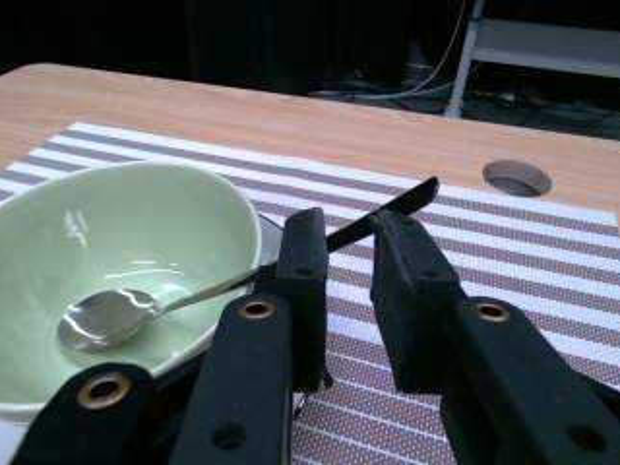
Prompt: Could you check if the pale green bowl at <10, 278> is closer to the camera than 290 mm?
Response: yep

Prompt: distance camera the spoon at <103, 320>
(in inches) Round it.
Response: 7 in

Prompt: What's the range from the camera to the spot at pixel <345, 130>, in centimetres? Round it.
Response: 37 cm

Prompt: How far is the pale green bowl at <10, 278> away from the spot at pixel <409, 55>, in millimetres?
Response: 1995 mm

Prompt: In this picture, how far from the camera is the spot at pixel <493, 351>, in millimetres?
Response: 61 mm

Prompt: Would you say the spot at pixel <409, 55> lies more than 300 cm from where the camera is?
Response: nope

